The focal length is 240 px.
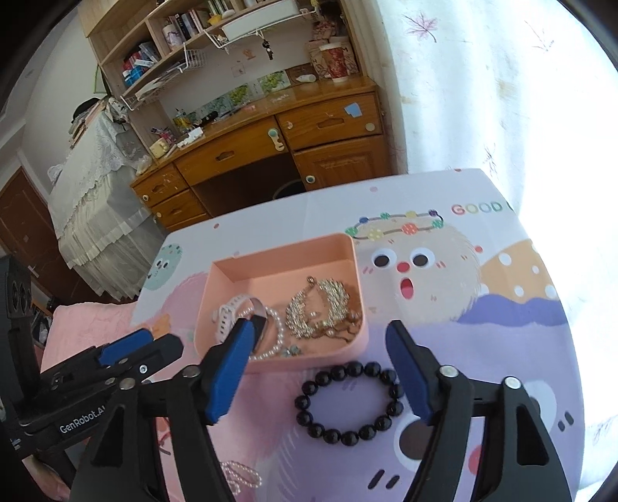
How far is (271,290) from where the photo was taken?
0.943 feet

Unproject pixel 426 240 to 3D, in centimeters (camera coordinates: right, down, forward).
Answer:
(13.0, -3.0, 26.6)

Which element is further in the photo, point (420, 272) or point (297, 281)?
point (297, 281)

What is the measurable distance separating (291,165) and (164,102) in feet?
3.121

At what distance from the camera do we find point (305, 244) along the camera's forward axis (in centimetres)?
26.1

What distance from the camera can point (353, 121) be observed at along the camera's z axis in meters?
0.678

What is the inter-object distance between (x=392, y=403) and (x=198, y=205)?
111.8 cm

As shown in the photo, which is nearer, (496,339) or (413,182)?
(496,339)

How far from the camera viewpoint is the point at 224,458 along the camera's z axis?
0.568 ft

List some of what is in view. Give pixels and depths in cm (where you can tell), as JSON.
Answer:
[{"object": "black bead bracelet", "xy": [349, 401]}, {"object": "gold rhinestone necklace", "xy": [320, 305]}, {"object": "white watch", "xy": [227, 312], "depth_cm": 21.1}, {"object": "pearl bracelet", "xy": [275, 340]}, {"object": "pink tray", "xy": [347, 250]}, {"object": "wooden desk", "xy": [270, 146], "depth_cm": 76.8}]

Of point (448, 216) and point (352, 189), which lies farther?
point (352, 189)

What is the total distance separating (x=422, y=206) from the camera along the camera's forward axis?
0.301 metres

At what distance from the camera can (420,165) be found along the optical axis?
449mm

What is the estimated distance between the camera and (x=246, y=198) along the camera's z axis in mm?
1310

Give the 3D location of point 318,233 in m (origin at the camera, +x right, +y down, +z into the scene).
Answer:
(-0.001, -0.045, 0.327)

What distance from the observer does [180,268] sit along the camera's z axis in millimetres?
382

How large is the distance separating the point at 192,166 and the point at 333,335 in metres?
0.942

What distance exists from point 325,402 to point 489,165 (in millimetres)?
403
